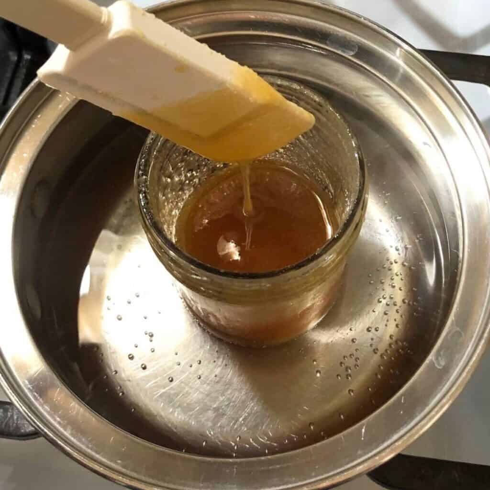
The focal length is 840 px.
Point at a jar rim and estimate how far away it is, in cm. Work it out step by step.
Location: (236, 274)
Edges: (144, 220), (358, 212)
Size in pixels = sqrt((358 - 144)^2 + (220 - 212)^2) = 214 px
Real size ≈ 7.1 cm
Distance = focal length * real size / size in pixels = 840 * 7.1 / 214 = 27.9 cm
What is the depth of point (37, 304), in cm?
32.0
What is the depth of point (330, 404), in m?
0.322
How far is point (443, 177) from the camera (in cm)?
31.8
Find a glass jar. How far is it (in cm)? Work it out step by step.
Location: (268, 290)
Edges: (195, 315), (340, 116)
Size in pixels = sqrt((340 - 195)^2 + (315 - 116)^2) = 246 px
Real size ≈ 8.8 cm
Distance = focal length * real size / size in pixels = 840 * 8.8 / 246 = 30.0 cm
